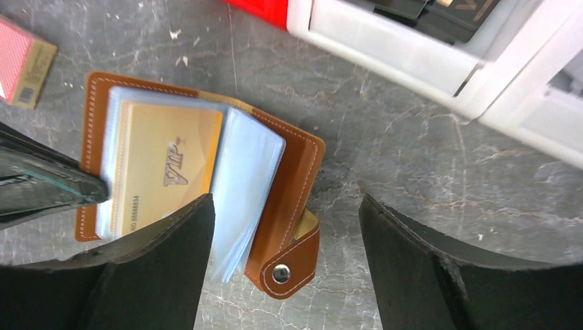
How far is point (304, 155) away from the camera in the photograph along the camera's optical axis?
6.04 inches

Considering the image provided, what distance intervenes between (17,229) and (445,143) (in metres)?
0.39

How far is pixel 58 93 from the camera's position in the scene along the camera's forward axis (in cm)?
27.8

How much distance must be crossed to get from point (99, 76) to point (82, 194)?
0.06m

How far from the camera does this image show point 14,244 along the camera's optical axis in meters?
0.29

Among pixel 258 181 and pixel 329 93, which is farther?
pixel 329 93

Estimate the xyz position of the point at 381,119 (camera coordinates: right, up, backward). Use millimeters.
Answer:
(60, 31, -194)

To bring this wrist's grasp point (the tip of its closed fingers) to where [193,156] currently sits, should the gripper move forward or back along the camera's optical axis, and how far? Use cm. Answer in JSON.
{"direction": "forward", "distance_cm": 3.4}

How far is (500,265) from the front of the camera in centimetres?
6.3

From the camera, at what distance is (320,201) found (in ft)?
0.67

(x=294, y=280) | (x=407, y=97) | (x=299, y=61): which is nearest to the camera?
(x=294, y=280)

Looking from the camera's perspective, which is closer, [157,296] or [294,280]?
[157,296]

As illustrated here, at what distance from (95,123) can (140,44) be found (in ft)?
0.41

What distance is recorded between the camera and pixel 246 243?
168mm

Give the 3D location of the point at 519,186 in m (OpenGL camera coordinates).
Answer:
(0.133, -0.012, -0.171)

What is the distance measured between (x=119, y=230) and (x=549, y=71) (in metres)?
0.23

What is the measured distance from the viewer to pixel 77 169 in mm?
159

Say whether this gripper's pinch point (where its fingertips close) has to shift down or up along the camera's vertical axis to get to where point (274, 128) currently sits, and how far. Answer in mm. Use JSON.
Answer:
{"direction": "up", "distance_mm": 38}

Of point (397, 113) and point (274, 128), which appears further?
point (397, 113)

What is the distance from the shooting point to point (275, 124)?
169 millimetres

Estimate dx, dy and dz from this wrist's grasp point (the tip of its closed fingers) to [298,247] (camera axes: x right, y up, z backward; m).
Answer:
(0.006, -0.026, -0.006)

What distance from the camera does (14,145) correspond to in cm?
14.1

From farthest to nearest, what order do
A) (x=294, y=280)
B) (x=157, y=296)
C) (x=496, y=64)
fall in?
(x=294, y=280), (x=496, y=64), (x=157, y=296)

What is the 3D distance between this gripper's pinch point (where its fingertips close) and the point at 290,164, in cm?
2.0

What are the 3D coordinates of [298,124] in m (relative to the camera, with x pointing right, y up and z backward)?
(0.006, 0.030, -0.210)

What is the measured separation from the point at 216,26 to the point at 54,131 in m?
0.19

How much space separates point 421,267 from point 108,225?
0.17 meters
